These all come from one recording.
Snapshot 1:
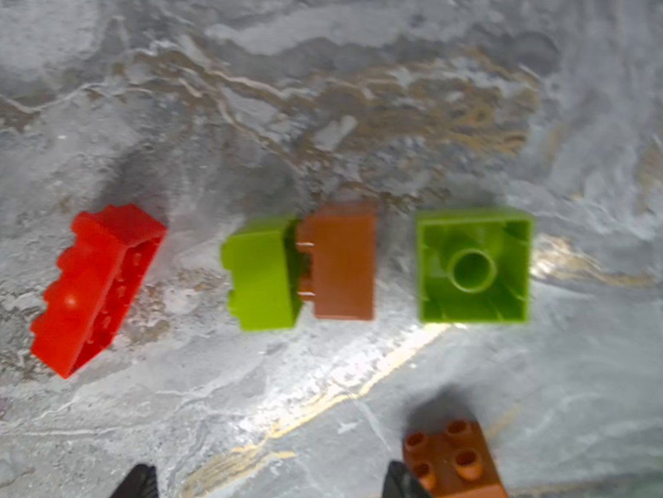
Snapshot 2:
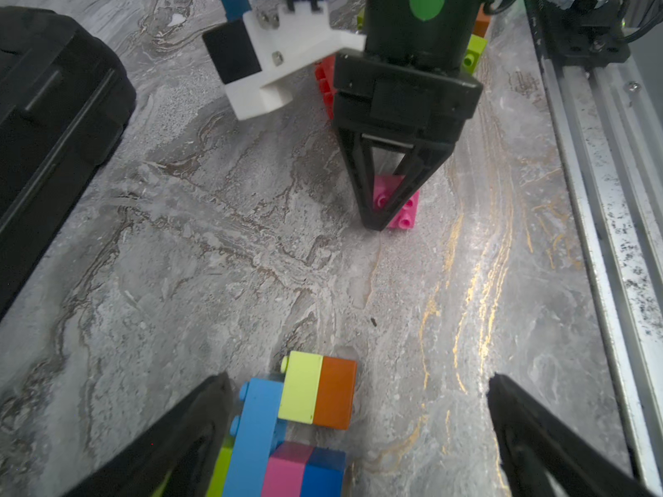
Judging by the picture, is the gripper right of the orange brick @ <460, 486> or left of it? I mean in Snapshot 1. left
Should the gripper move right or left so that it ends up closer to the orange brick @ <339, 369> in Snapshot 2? left
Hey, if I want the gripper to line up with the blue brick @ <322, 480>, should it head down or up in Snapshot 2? down
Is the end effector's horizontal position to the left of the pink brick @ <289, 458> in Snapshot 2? no
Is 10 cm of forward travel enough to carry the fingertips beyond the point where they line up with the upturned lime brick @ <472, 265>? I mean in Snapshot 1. yes
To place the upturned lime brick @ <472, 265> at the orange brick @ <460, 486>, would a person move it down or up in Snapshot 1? down
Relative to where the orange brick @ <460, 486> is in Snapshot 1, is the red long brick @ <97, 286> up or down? up
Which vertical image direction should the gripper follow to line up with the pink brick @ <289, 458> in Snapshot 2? down
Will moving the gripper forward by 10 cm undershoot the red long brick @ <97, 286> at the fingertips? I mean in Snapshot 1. no
